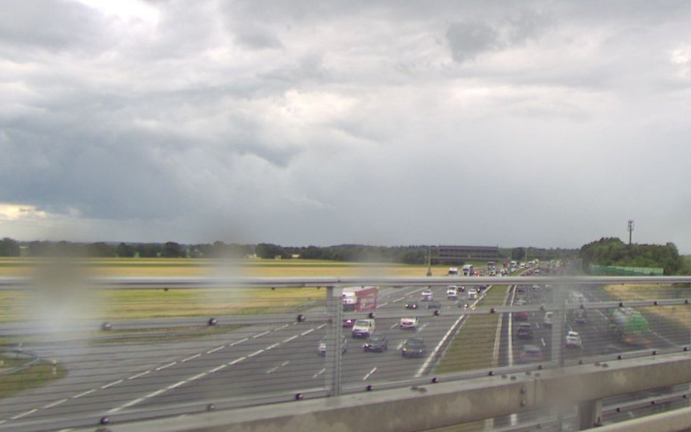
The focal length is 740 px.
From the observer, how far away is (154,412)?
40981mm

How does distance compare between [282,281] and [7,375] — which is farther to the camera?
[7,375]

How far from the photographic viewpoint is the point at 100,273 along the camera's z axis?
10.9ft

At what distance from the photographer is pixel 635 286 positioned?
5783 mm

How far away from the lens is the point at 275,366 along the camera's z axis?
57217 millimetres

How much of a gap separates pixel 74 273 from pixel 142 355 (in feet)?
1.53

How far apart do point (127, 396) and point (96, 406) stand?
105 inches

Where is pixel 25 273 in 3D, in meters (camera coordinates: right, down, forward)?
(-1.30, 0.23, 3.16)

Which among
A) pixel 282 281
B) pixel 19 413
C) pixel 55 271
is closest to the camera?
pixel 55 271

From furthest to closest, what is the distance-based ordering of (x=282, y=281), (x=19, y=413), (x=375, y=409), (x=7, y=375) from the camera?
1. (x=7, y=375)
2. (x=375, y=409)
3. (x=19, y=413)
4. (x=282, y=281)

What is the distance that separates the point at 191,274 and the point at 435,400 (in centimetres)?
4007

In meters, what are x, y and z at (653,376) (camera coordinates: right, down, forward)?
(19.14, 9.53, 44.30)

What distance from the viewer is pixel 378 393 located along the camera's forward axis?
157 feet

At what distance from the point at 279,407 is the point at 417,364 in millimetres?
20089

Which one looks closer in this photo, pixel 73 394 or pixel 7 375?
pixel 73 394

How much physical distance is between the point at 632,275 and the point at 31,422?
38.2 metres

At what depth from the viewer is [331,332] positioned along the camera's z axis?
3965 mm

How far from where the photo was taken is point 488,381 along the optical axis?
46.1m

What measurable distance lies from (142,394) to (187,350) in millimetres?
44633

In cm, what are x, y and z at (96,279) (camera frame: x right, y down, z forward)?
(-108, 27, 336)

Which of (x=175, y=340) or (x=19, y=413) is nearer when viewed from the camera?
(x=175, y=340)

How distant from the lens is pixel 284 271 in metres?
3.95

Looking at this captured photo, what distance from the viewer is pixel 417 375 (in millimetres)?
55374
